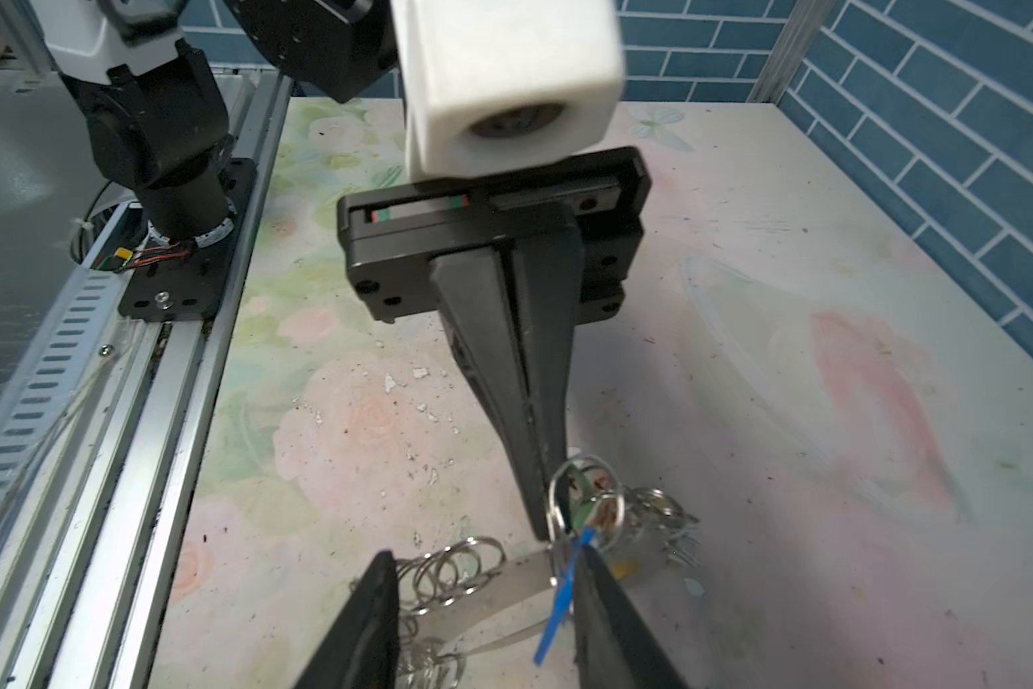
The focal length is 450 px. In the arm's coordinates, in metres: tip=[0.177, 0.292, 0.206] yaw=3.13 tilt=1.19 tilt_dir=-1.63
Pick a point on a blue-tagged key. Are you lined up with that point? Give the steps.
Blue-tagged key: pixel (545, 646)
Where the gripper would land if lowered vertically: (438, 669)
Error right in the picture ≈ 0.008 m
Error up in the picture ≈ -0.015 m (as if seen from straight overhead; perspective puts the point's pixel above the landing spot)
Picture right, in the arm's axes = (cos(yaw), sin(yaw)) = (cos(3.13), sin(3.13)) = (-1.000, 0.012)
Picture up, in the arm's axes = (-sin(yaw), cos(yaw)) = (-0.012, -1.000)
Move = error right * picture right + error up * picture up = 0.008 * (-1.000, 0.012) + (-0.015) * (-0.012, -1.000) = (-0.008, 0.015) m
Goal = tip + move = (0.177, 0.292) + (-0.008, 0.015) = (0.169, 0.307) m
Length of the move = sqrt((-0.008)^2 + 0.015^2) = 0.017 m
Lined up (within 0.02 m)? 0.017 < 0.02, so yes
